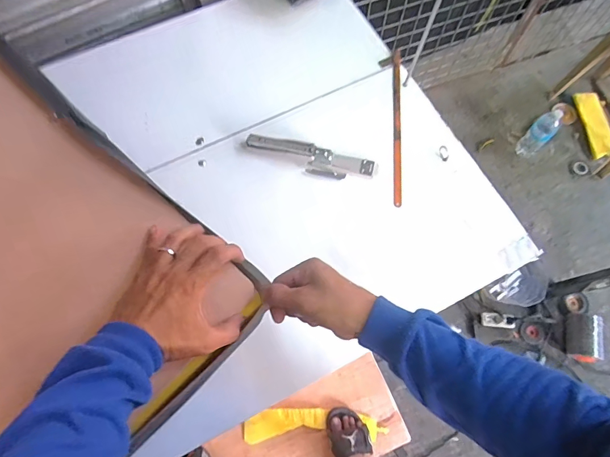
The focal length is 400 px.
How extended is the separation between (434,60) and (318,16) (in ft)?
2.877

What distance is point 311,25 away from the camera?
761 mm

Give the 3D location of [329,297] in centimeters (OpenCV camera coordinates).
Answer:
(2.6, 7.3, 42.5)

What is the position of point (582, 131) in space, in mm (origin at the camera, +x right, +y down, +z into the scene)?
(1138, -400, 1656)

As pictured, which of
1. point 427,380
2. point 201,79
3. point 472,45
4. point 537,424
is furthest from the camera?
point 472,45

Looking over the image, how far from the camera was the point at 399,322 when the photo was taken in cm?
40.9

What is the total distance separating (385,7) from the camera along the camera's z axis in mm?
1121

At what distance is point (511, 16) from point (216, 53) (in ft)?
3.790

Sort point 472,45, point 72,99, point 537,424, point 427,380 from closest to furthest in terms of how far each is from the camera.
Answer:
point 537,424
point 427,380
point 72,99
point 472,45

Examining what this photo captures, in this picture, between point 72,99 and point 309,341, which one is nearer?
point 309,341

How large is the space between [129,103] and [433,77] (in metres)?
1.240

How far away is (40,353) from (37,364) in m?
0.011

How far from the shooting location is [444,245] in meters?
0.624

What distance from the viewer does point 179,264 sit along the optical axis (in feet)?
1.359

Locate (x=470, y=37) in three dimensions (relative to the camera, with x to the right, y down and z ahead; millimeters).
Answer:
(582, -674, 1419)

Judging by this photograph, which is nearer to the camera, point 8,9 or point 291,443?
point 8,9

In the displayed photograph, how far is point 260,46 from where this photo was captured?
748mm

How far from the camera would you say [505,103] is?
1.815 meters

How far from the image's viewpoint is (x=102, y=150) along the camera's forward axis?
0.523 m

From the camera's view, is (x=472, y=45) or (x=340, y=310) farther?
(x=472, y=45)

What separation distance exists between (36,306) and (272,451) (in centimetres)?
104.0

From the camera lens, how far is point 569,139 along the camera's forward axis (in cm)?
161.0

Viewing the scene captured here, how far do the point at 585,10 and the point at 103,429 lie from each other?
6.652 ft
